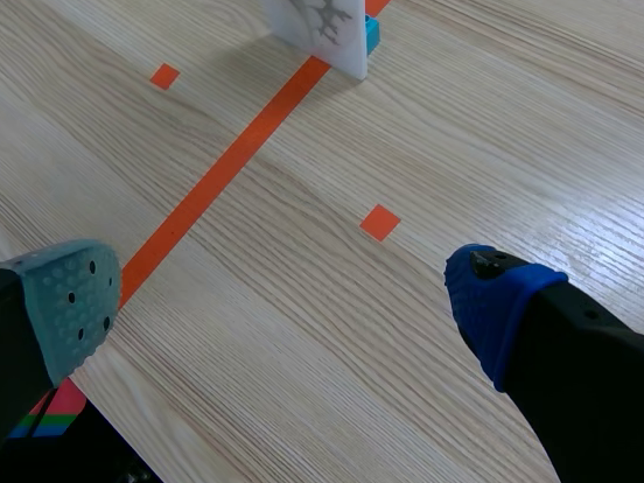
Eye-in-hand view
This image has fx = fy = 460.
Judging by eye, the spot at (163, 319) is 310 millimetres from the camera.
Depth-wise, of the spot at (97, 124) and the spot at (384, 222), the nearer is the spot at (384, 222).
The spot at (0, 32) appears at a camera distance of 425 millimetres.
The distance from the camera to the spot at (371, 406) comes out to 271 millimetres.
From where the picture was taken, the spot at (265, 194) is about 326 millimetres away.
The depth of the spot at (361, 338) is 284 millimetres.
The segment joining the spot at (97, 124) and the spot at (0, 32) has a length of 162 millimetres.
